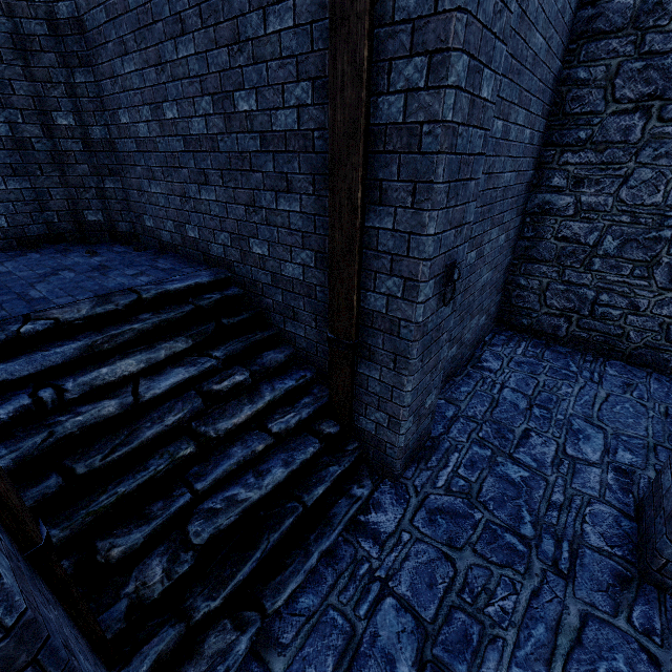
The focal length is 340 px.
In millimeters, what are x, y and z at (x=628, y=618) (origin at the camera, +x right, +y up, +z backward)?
(2417, -2339, -2777)

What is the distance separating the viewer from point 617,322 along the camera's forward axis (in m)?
6.19

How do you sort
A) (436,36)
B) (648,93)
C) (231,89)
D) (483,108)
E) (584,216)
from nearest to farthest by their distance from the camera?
(436,36) → (483,108) → (231,89) → (648,93) → (584,216)

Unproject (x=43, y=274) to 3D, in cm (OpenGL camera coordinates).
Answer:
(-390, 82, -448)

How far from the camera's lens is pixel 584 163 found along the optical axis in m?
5.68

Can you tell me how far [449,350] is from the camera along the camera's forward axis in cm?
513

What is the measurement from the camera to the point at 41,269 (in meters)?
4.69

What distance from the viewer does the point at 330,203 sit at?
9.71 feet

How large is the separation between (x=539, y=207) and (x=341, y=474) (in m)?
6.00

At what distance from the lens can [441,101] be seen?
7.25ft

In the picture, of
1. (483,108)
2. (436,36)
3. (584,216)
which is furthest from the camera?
(584,216)

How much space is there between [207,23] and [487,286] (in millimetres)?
5173

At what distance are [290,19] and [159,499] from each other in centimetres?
426

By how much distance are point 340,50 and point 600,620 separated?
491cm

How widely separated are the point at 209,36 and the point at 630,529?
6.68m

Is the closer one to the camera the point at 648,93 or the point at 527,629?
the point at 527,629

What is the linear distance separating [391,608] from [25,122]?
27.0 ft

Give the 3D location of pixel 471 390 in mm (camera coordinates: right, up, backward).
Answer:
(2231, -887, -5512)

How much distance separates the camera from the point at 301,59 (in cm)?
293

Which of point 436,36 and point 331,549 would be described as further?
point 331,549

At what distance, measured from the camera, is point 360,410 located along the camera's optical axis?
381cm

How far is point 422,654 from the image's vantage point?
2561mm

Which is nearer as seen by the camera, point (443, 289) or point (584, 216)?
point (443, 289)
